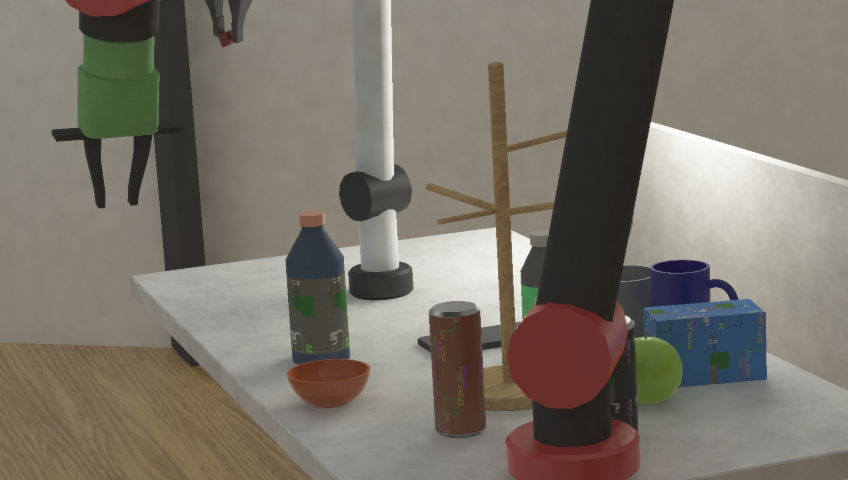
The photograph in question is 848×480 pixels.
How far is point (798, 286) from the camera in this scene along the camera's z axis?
2.600m

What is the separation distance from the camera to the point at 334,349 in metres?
2.345

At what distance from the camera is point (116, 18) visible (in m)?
1.883

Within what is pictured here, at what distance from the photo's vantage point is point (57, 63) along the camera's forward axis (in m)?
5.425

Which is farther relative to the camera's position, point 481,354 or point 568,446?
point 481,354

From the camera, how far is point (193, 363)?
17.454 ft

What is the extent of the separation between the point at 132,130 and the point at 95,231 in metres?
3.616

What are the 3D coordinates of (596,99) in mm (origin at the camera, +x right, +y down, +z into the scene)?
(157, -128, 1821)

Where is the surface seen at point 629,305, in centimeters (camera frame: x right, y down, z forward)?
(24.1, 7.7, 234.9)

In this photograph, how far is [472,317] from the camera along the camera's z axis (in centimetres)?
203.2

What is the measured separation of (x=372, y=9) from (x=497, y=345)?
480 mm

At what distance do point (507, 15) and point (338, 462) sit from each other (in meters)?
3.144

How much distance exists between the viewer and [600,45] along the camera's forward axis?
1812 millimetres

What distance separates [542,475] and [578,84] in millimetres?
369

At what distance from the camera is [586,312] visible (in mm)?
1865

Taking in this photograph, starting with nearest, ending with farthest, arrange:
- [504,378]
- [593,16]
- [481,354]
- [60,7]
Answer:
[593,16], [481,354], [504,378], [60,7]

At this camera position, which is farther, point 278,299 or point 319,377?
point 278,299
